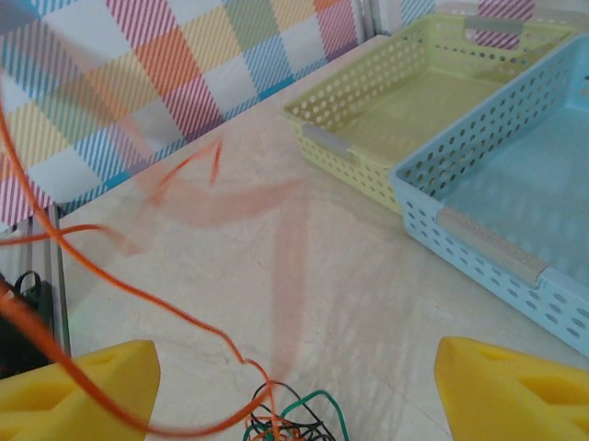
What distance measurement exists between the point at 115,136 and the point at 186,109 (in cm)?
13.7

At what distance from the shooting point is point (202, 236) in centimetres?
47.0

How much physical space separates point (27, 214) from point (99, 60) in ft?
1.002

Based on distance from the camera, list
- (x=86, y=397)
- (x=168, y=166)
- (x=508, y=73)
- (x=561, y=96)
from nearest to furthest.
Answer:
(x=86, y=397) < (x=561, y=96) < (x=508, y=73) < (x=168, y=166)

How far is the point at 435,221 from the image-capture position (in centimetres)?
30.5

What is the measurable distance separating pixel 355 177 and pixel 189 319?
0.244m

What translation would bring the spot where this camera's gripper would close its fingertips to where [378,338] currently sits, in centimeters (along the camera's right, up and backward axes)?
(7.5, -6.6, -21.9)

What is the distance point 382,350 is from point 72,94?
1.970 feet

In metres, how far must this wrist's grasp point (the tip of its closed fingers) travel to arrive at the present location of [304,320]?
0.259

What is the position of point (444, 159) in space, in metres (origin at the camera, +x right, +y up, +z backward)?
(0.151, 0.061, -0.352)

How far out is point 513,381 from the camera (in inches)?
2.63

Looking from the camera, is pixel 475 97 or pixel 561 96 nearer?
pixel 561 96

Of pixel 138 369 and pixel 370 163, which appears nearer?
pixel 138 369

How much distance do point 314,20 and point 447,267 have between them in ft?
1.968

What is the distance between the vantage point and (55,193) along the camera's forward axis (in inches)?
25.48

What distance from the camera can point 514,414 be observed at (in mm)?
62

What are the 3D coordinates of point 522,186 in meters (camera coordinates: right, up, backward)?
(0.238, 0.036, -0.368)

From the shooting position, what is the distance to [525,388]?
6.5 cm

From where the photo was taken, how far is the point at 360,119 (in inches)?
21.12

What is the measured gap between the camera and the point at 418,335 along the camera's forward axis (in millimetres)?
303

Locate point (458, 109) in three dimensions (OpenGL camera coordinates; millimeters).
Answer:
(227, 151, -484)

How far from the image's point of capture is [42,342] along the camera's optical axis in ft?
1.345

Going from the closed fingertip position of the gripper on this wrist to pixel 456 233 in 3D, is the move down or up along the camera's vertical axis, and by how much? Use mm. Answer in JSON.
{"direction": "up", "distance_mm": 26}

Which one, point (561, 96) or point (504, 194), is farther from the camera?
point (561, 96)

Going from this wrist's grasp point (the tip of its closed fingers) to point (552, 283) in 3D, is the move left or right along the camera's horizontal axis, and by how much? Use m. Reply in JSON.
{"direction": "right", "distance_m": 0.157}

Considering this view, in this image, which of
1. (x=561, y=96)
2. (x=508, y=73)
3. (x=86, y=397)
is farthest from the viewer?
(x=508, y=73)

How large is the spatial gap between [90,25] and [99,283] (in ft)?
1.285
